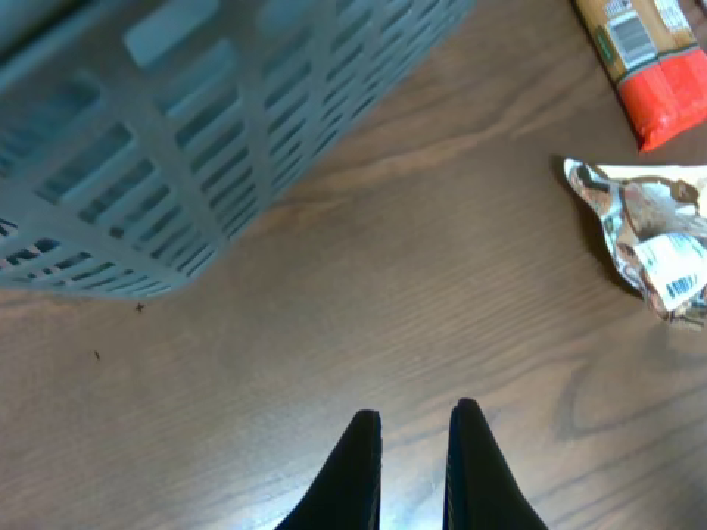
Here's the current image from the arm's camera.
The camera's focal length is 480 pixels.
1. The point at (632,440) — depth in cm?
32.8 cm
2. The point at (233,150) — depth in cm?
19.2 cm
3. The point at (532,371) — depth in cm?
33.4 cm
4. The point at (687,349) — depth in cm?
34.7 cm
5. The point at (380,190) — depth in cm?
35.5 cm
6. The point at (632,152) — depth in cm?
38.1 cm
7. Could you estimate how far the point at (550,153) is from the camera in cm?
37.4 cm
